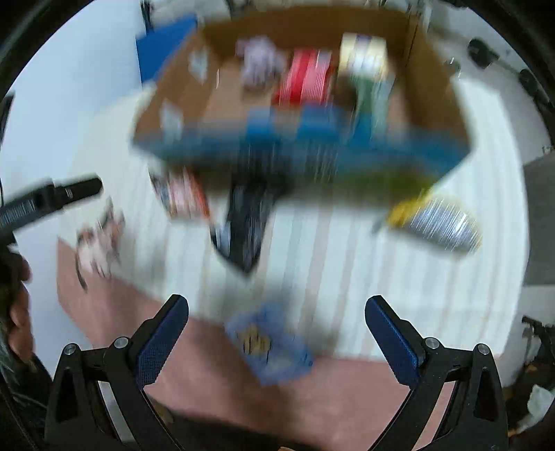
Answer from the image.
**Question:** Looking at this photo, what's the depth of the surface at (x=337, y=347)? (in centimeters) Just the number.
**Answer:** 17.9

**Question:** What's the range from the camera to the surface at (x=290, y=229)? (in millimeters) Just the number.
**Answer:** 202

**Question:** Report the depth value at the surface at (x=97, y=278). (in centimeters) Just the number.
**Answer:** 27.6

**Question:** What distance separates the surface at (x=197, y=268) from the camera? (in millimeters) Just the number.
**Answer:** 222

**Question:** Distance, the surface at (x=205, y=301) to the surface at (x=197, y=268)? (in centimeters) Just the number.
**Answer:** 3.7

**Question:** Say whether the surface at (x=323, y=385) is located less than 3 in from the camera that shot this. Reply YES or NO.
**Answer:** NO

